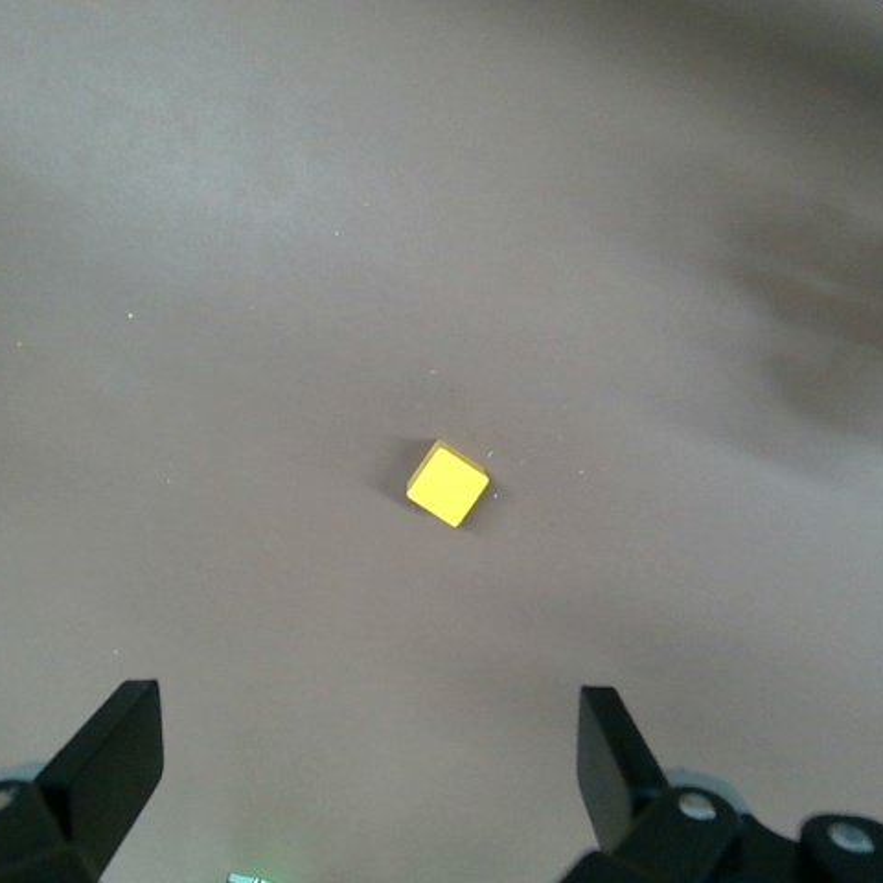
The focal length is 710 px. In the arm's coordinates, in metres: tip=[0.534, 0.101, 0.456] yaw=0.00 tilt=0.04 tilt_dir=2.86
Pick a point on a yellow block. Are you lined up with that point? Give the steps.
Yellow block: pixel (449, 482)
Going straight down, the gripper lands at: (423, 461)
Error right in the picture ≈ 0.021 m
Error up in the picture ≈ -0.016 m
Picture right, in the arm's axes = (cos(yaw), sin(yaw)) = (cos(0.00), sin(0.00)) = (1.000, 0.000)
Picture up, in the arm's axes = (-sin(yaw), cos(yaw)) = (0.000, 1.000)
Move = error right · picture right + error up · picture up = 0.021 · (1.000, 0.000) + (-0.016) · (0.000, 1.000) = (0.021, -0.016) m
Goal = tip + move = (0.534, 0.101) + (0.021, -0.016) = (0.555, 0.085) m
Distance to move = √(0.021² + (-0.016)²) = 0.026 m
Lined up (within 0.02 m)? 0.026 ≥ 0.02, so no
